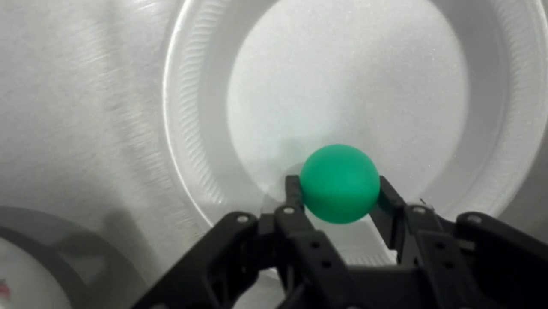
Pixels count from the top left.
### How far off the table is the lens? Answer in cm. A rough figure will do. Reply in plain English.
The lens's height over the table is 20 centimetres.

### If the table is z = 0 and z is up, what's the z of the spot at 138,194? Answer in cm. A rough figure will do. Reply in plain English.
The spot at 138,194 is 0 centimetres above the table.

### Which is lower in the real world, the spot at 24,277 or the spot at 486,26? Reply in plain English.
The one that's lower is the spot at 486,26.

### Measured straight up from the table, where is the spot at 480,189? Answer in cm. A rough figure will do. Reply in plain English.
Measured up from the table, the spot at 480,189 is at 2 centimetres.

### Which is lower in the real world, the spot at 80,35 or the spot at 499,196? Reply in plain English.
Of the spot at 80,35 and the spot at 499,196, the spot at 80,35 is lower.

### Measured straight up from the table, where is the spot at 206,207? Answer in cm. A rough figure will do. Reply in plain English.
The spot at 206,207 is 2 centimetres above the table.

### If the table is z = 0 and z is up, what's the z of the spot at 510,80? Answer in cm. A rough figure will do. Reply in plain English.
Relative to the table, the height of the spot at 510,80 is 2 centimetres.

